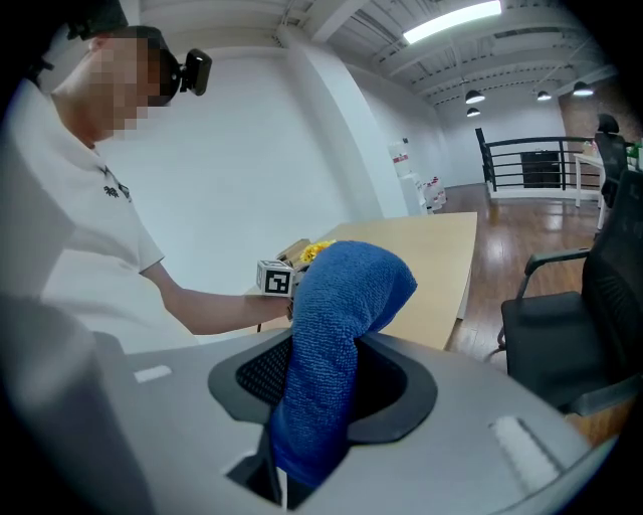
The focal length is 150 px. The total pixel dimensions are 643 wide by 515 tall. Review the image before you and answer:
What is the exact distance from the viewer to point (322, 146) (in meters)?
1.161

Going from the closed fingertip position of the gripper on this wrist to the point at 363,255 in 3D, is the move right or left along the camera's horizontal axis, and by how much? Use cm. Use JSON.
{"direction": "right", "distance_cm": 3.5}

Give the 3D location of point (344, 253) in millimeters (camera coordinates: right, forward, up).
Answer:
(15, 105, 1)

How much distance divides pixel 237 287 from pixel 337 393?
954mm

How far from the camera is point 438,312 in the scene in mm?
287

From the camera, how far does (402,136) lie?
2.031m

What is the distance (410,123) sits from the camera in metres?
2.233

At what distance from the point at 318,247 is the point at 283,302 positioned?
25.8cm

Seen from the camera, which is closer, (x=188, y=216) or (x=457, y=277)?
(x=457, y=277)

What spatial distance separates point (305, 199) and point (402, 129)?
2.530m

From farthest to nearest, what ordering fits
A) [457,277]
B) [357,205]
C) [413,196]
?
[413,196] > [357,205] > [457,277]

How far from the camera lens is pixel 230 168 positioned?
77.8 cm

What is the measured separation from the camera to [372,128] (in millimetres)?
1184

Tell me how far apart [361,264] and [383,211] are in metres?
1.362

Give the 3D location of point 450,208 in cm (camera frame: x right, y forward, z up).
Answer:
(225.1, 215.8, 81.5)

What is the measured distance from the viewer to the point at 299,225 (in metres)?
1.087

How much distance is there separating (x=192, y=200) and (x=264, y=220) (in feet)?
1.480

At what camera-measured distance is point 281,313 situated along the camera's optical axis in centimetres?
35.7

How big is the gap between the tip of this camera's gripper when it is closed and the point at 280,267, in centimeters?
22.4

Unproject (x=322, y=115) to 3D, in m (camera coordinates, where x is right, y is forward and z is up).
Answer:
(-0.009, 1.069, 1.241)

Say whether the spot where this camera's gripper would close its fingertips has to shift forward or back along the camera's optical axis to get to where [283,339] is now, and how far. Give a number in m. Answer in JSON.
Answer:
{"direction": "back", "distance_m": 0.025}

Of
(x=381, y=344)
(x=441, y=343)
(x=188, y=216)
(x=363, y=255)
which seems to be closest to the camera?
(x=381, y=344)

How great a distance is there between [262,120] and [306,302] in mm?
1332

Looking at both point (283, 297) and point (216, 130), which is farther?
point (216, 130)

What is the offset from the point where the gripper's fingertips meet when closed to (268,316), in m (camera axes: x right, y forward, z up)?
(-0.124, 0.235, -0.096)

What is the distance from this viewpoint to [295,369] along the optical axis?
0.081 meters

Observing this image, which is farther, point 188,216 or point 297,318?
point 188,216
